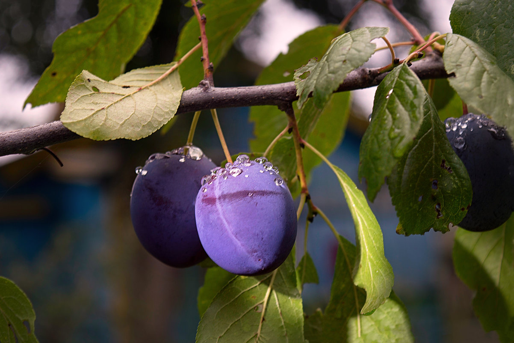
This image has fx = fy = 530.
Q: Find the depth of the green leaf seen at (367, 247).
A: Roughly 195 millimeters
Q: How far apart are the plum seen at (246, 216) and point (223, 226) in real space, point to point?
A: Roughly 9 millimeters
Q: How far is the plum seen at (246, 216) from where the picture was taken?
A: Roughly 183 millimeters
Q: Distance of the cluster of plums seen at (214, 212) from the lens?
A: Roughly 186 millimeters
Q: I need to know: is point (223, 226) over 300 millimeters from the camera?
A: No
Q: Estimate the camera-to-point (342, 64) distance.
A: Roughly 166 millimeters
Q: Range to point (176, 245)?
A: Roughly 211 millimeters
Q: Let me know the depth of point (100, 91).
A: Roughly 191 millimeters
